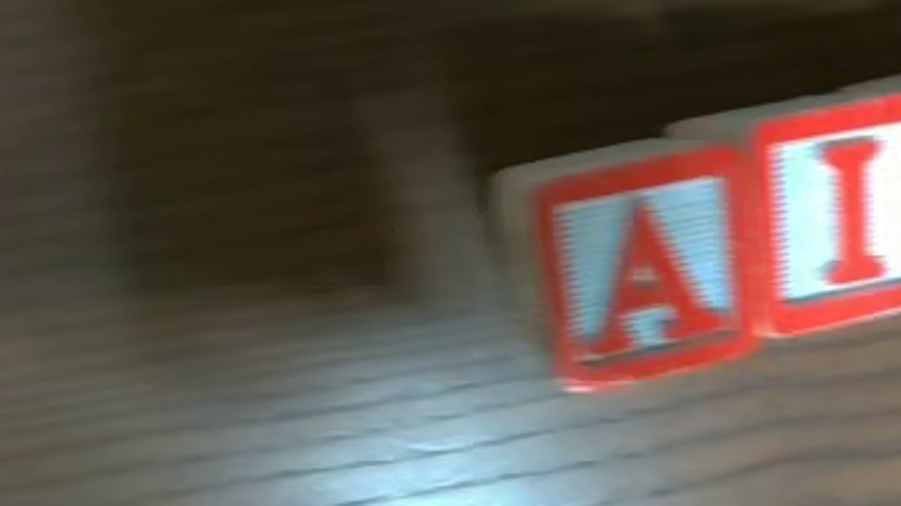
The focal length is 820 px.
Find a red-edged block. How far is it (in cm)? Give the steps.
Pixel: (854, 161)
Edges: (847, 107), (858, 320)
Apparent span = √((858 - 847)² + (320 - 107)²) = 213 px
Real span ≈ 2.9 cm
Distance from the camera = focal length · real span / apparent span = 820 · 2.9 / 213 = 11.2 cm
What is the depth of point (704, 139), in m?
0.11
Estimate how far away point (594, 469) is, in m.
0.15
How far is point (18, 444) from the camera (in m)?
0.13
